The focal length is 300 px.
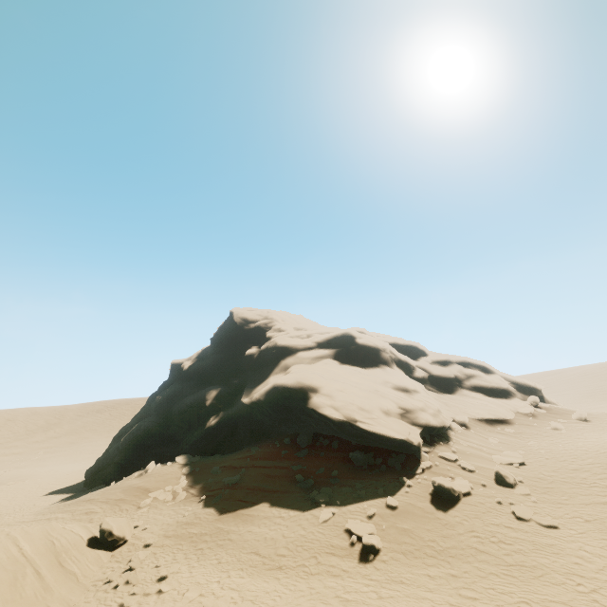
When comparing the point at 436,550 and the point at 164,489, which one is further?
the point at 164,489

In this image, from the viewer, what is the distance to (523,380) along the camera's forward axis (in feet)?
116

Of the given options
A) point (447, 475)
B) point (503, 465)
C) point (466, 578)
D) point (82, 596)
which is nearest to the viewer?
point (466, 578)

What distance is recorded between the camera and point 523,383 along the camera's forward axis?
116ft

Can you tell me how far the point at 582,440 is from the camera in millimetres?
22672

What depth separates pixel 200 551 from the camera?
15055 mm

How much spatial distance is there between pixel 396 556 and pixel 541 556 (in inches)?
212

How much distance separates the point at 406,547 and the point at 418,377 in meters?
21.5

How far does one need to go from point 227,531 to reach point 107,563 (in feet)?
19.1

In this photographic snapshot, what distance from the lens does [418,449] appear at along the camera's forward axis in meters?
19.7

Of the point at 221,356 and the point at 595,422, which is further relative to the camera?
the point at 221,356

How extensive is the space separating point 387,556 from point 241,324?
113 ft

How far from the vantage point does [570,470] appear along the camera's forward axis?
59.8 feet

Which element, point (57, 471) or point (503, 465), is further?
point (57, 471)

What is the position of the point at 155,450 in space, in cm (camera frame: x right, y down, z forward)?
(-1597, 1577, 3266)

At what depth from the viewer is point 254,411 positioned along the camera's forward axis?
28.5m

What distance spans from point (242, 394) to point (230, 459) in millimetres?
7654

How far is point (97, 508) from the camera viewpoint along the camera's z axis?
72.0 feet

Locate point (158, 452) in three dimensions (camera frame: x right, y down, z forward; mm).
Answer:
(-15324, 15827, 32156)

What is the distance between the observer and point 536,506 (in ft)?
49.5

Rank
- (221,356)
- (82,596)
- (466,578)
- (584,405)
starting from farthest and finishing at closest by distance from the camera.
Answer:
(584,405) > (221,356) > (82,596) > (466,578)

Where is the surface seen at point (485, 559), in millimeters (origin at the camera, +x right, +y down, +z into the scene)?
(7116, 10014, 11891)

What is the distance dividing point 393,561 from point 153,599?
954cm
